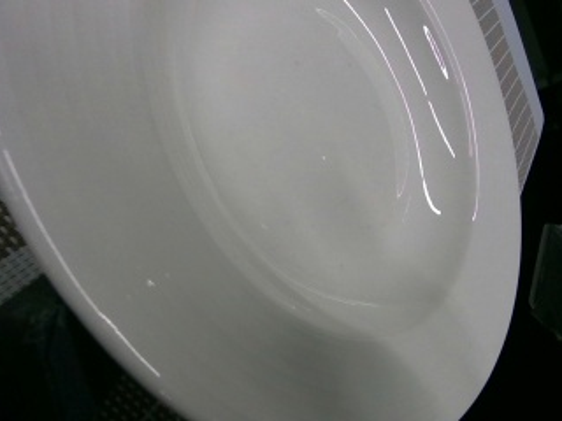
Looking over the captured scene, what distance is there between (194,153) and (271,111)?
3.6 cm

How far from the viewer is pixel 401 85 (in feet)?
0.571

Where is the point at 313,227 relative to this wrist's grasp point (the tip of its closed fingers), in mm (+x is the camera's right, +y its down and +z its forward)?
(-6, -1, 19)

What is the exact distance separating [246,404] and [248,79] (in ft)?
0.311

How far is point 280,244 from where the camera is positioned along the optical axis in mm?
120

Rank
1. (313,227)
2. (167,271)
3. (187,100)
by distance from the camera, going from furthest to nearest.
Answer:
(313,227) → (187,100) → (167,271)

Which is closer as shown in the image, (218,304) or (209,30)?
(218,304)

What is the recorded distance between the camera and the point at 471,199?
168mm

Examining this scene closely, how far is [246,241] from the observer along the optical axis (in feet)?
0.366

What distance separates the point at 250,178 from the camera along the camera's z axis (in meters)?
0.119

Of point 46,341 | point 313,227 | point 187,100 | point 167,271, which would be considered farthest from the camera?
point 313,227

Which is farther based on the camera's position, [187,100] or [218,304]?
[187,100]

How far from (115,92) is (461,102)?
0.521 feet

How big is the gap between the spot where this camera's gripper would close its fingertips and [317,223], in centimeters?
2.1

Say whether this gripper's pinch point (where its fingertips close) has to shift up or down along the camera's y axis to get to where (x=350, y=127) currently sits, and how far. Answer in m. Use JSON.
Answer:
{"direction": "up", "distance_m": 0.040}

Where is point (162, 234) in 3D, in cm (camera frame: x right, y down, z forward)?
(-2.3, 0.5, 7.6)

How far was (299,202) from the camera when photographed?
130 mm

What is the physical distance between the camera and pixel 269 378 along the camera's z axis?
80mm

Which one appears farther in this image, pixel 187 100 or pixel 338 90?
pixel 338 90

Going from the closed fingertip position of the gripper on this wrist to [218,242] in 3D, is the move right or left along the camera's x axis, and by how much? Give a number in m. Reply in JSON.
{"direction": "left", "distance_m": 0.032}

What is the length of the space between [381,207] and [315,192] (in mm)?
34

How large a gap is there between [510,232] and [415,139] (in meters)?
0.061

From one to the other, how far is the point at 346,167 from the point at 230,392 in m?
0.097

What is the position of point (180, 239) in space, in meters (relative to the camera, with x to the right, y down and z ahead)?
(-0.020, 0.006, 0.079)

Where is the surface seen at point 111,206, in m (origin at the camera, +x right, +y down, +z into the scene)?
(-0.029, -0.001, 0.069)

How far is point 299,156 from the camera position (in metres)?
0.134

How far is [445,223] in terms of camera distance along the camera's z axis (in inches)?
6.27
